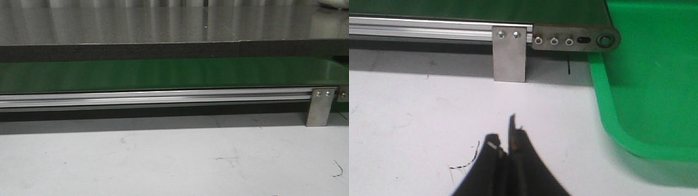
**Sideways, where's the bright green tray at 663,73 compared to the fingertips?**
Right 169 millimeters.

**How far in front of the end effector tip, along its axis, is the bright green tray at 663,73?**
246 millimeters.

